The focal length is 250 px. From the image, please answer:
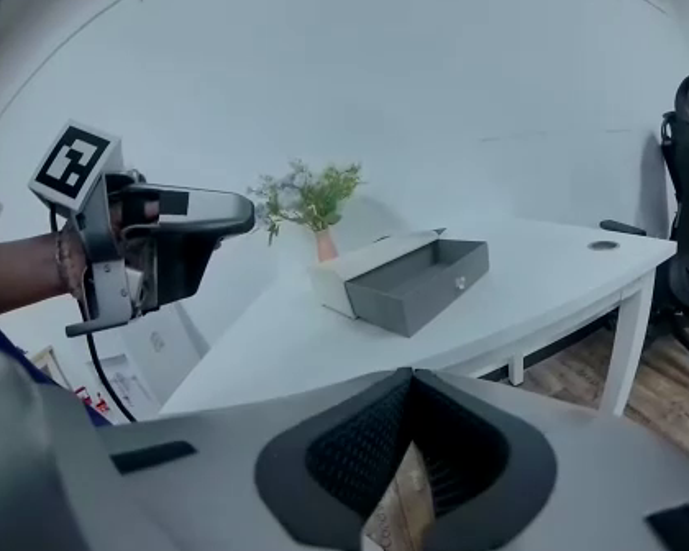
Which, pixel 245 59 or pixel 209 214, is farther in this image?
pixel 245 59

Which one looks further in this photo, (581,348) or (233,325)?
(581,348)

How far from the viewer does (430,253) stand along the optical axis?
1.627ft

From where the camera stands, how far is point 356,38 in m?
0.65

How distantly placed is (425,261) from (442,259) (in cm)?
4.0

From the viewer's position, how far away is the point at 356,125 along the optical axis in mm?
732

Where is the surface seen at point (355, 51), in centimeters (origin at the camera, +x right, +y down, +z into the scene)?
(-1.0, -74.4, 66.0)

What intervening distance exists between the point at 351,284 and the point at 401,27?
3.042 ft

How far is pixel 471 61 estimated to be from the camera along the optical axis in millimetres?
635

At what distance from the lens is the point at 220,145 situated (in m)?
0.77

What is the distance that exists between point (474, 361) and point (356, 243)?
0.62m

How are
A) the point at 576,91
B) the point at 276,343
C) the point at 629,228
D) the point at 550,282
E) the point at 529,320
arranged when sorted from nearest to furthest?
the point at 529,320 < the point at 550,282 < the point at 276,343 < the point at 629,228 < the point at 576,91

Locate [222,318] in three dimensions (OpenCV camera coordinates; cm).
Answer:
(-45.2, 16.0, 91.9)

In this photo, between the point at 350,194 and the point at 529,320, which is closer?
the point at 529,320

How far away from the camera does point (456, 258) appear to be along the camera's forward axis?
0.47 meters

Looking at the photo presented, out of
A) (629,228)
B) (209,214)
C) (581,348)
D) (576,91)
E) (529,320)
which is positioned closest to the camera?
(209,214)

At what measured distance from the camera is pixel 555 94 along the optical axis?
2.056ft

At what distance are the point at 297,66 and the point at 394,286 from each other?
78.7 centimetres

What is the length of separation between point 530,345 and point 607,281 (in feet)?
0.52

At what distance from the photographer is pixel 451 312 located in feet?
1.06

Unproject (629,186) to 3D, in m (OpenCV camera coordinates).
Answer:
(1.436, -0.453, 0.692)

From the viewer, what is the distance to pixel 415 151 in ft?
2.44

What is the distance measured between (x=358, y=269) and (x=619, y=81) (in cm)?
166.8
